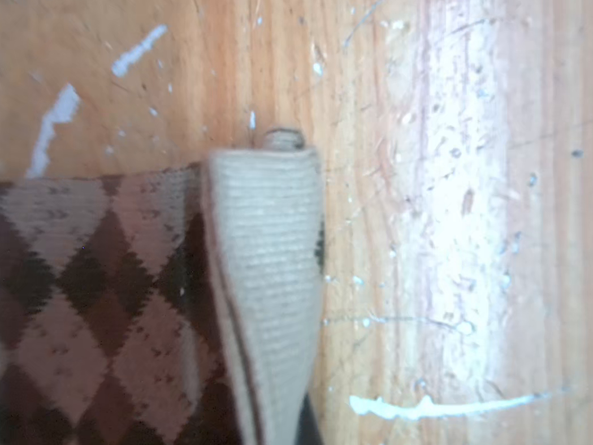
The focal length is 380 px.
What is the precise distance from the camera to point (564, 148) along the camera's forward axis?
0.347 feet

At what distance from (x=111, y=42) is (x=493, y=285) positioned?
125 mm

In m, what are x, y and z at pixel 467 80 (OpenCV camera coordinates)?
(0.046, -0.036, 0.103)

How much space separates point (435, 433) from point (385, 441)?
0.047ft

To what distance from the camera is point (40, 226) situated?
0.10m

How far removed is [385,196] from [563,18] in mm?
63

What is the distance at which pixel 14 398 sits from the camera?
0.11 meters

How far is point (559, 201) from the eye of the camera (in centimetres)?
10.7

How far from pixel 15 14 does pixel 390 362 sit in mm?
143

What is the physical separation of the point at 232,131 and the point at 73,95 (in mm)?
47

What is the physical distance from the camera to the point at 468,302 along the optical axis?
0.11m

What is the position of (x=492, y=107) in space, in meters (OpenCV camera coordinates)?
(0.052, -0.029, 0.104)

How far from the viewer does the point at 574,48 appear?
0.10m

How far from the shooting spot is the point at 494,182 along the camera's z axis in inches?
4.20

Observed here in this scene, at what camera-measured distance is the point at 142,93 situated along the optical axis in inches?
4.08

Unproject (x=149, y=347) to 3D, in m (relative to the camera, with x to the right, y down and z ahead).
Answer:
(-0.041, 0.032, 0.105)

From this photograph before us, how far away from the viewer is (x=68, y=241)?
0.10 meters

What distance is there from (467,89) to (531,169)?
0.03m
